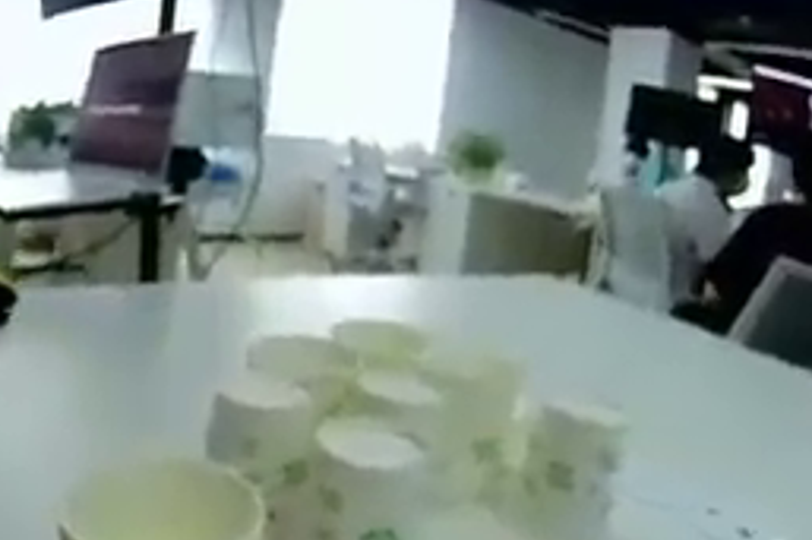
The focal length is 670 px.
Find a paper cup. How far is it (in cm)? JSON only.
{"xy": [374, 484], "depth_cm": 28.5}
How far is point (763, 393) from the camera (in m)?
0.739
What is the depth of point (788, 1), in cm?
385.4
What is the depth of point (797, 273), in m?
1.430
